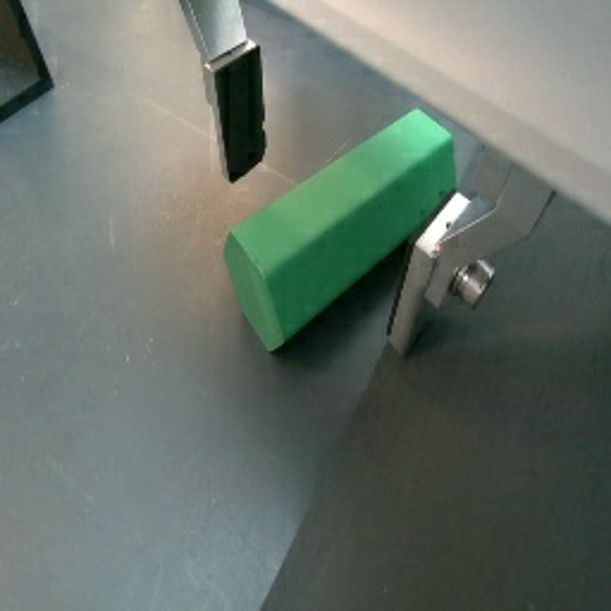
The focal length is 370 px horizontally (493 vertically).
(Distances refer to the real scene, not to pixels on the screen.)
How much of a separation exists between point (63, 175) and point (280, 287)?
0.152 m

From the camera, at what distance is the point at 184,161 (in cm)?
20.9

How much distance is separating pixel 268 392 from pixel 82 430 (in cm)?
6.9

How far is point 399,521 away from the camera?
90mm

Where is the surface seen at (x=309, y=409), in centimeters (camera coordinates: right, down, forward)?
(0.4, 2.9, 14.1)

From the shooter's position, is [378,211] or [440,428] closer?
[440,428]

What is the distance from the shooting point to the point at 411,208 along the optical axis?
0.495 feet

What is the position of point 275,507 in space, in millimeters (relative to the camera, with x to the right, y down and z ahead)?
(-8, 51, 124)

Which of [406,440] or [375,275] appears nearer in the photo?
[406,440]

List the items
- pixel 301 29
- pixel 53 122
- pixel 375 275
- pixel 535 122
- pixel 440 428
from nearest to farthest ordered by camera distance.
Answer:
pixel 535 122, pixel 440 428, pixel 375 275, pixel 53 122, pixel 301 29

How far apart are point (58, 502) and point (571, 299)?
6.43 inches

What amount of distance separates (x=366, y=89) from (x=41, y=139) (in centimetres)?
20.1

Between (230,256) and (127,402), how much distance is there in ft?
0.188

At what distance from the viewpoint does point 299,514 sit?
12.3 centimetres

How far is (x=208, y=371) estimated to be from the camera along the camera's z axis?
148mm

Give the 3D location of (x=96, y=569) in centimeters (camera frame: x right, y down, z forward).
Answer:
(-6.3, 6.2, 11.6)

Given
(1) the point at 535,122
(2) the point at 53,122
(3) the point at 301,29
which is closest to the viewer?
(1) the point at 535,122

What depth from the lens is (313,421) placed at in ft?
0.455

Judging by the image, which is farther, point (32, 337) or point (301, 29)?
point (301, 29)

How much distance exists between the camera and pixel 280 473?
5.11 inches

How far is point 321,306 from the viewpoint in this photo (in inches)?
5.33

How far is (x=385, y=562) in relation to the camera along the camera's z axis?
86mm

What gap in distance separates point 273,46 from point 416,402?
0.235 metres
